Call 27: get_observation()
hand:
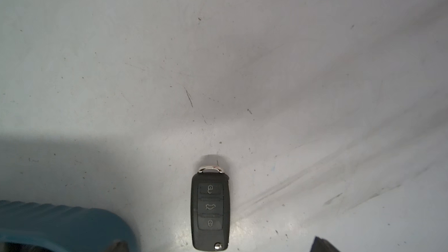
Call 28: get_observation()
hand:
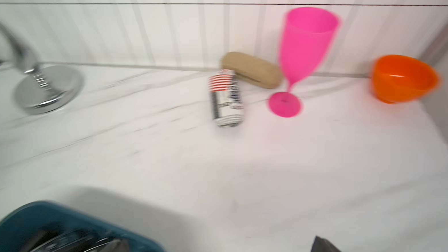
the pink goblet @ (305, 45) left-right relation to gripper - right
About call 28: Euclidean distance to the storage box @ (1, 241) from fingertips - 32.3 cm
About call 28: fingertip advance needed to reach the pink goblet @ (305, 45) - 27.2 cm
